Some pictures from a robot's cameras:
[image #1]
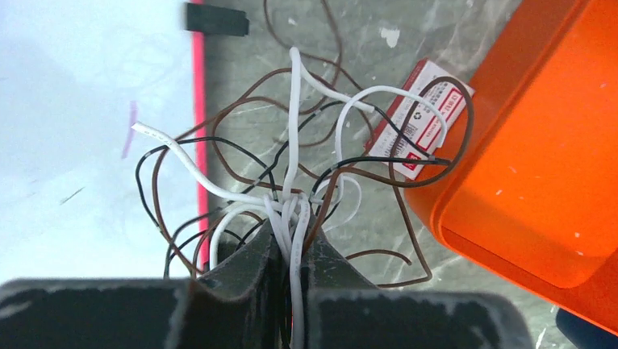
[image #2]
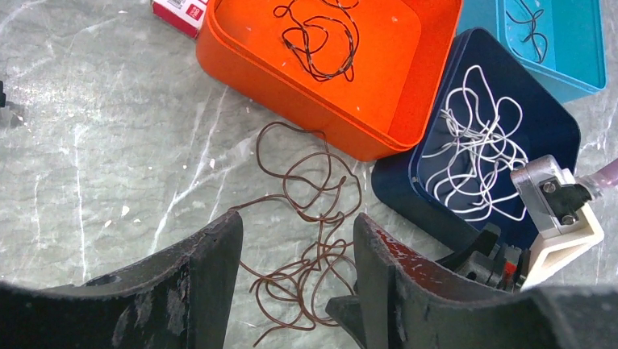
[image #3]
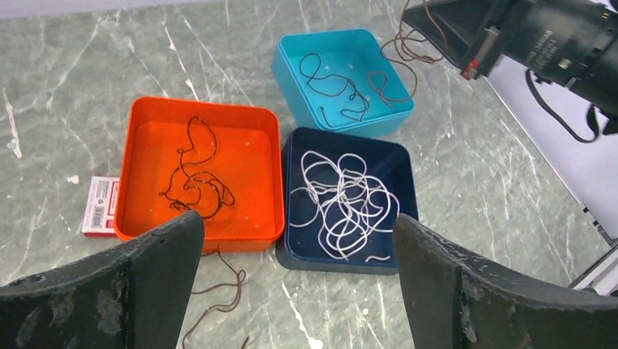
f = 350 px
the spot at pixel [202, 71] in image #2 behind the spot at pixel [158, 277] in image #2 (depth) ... 19 centimeters.
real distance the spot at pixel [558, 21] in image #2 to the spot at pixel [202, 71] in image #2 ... 49 centimeters.
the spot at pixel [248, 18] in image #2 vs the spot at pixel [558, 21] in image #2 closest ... The spot at pixel [248, 18] in image #2.
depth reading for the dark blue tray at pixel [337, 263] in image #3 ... 41 centimeters.
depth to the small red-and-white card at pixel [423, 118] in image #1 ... 22 centimeters.
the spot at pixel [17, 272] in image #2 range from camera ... 21 centimeters.
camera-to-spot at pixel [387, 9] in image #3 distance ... 76 centimeters.
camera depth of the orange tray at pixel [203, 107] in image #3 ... 46 centimeters.
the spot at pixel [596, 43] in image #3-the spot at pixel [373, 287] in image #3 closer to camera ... The spot at pixel [596, 43] in image #3.
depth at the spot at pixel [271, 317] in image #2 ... 26 centimeters.
